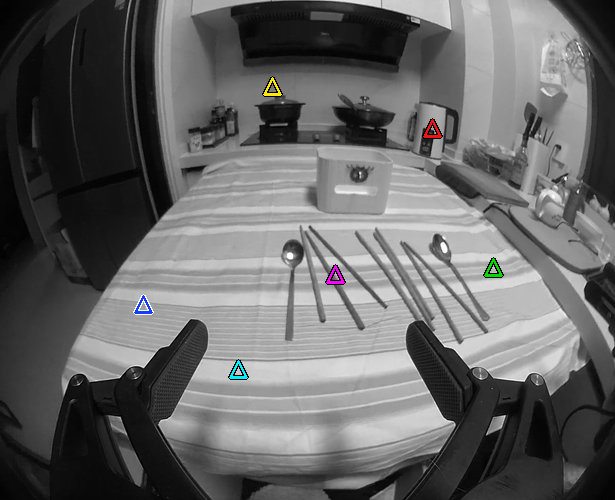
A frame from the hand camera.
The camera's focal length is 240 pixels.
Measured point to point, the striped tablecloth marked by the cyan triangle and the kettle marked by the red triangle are 40 in apart.
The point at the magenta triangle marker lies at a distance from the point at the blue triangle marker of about 12 in.
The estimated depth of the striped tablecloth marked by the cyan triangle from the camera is 9 in.
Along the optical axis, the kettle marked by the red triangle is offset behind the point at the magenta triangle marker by 16 in.
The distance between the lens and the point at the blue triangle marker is 12 in.
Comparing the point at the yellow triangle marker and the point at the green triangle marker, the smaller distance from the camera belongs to the point at the green triangle marker.
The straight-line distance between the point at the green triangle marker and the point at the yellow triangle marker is 55 in.
